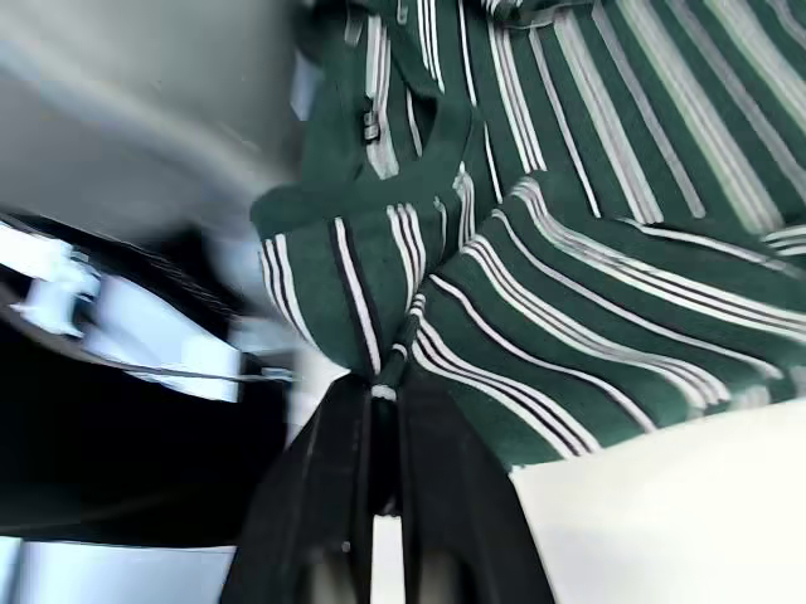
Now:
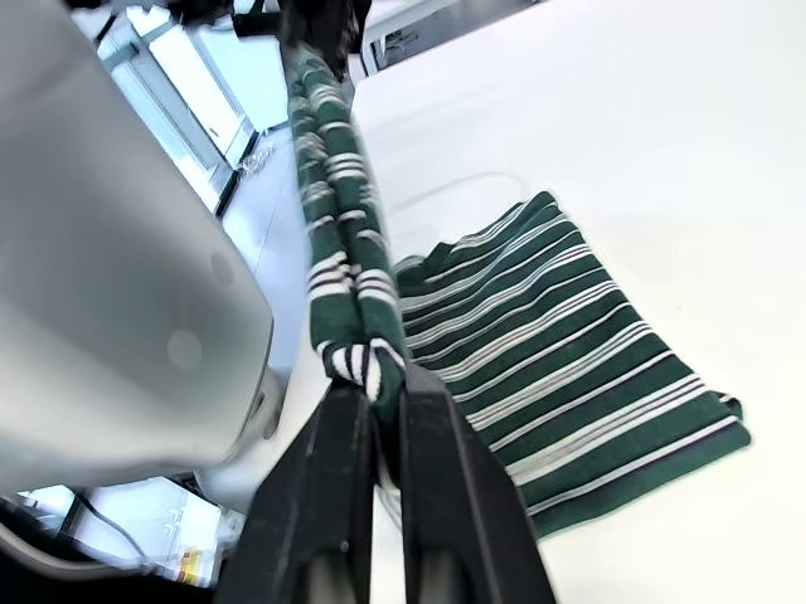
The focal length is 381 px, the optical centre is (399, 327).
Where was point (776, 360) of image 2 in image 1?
out of view
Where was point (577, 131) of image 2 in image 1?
out of view
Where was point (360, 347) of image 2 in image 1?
moved
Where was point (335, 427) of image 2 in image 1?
on the gripper
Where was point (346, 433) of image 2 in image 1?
on the gripper
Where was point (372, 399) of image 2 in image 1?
on the gripper
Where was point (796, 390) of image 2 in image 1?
out of view
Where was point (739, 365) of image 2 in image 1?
out of view
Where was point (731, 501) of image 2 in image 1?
out of view
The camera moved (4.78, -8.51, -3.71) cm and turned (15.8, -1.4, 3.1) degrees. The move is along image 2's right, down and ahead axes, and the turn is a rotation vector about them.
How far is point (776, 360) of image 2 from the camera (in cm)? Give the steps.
Match in image 1: out of view, so can't triangulate
Depth by eye ≈ 18.6 cm
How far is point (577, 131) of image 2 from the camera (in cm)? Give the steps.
Match in image 1: out of view, so can't triangulate
Depth by eye ≈ 35.6 cm
